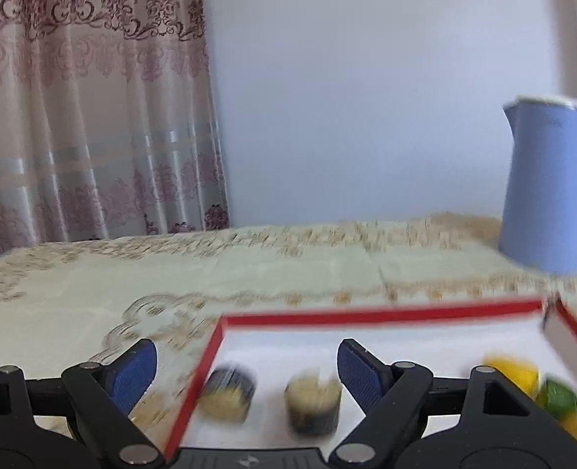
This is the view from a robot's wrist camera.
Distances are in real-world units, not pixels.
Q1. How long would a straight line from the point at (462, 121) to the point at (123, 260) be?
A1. approx. 95.4 cm

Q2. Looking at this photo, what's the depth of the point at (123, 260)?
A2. approx. 51.0 cm

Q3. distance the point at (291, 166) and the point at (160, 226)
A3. approx. 47.7 cm

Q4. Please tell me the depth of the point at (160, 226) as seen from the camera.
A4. approx. 116.9 cm

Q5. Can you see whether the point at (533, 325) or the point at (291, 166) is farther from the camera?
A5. the point at (291, 166)

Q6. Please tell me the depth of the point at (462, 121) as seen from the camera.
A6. approx. 96.0 cm

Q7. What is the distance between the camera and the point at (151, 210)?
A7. approx. 112.6 cm

